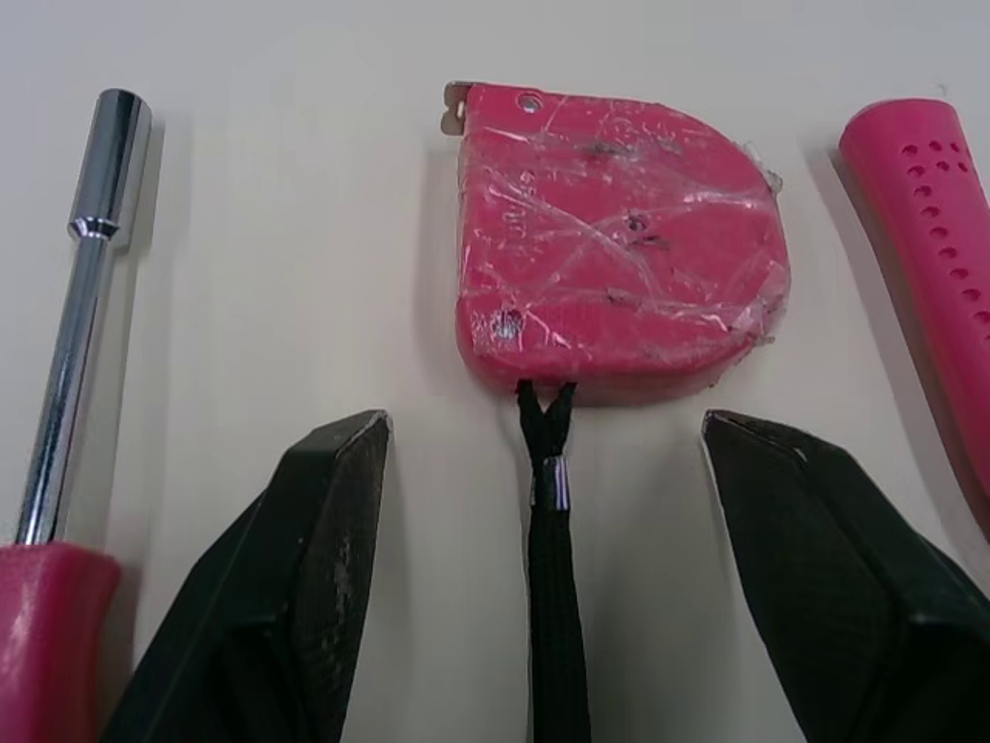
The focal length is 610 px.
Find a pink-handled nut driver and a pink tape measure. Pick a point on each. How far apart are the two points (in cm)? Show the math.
Pink-handled nut driver: at (75, 308), depth ≈ 10.2 cm
Pink tape measure: at (621, 232), depth ≈ 10.5 cm
Difference in the image plane ≈ 9.4 cm
Depth difference = 10.5 - 10.2 = 0.3 cm
Straight-line distance = √(difference in the image plane² + depth difference²) = √(9.4² + 0.3²) = 9.4 cm
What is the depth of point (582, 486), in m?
0.101
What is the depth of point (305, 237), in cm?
11.7
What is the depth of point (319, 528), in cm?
6.8
